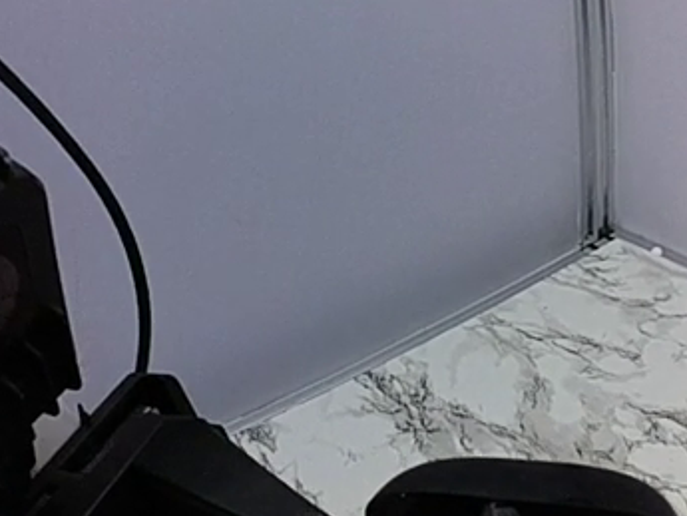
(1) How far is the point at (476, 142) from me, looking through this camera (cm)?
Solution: 70.4 centimetres
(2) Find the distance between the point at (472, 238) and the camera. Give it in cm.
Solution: 74.5 centimetres
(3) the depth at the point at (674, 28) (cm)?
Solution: 63.1 centimetres
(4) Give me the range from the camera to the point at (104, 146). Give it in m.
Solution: 0.519 metres
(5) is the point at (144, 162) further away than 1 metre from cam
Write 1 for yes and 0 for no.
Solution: 0
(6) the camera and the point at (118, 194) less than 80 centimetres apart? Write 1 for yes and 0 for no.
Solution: 1
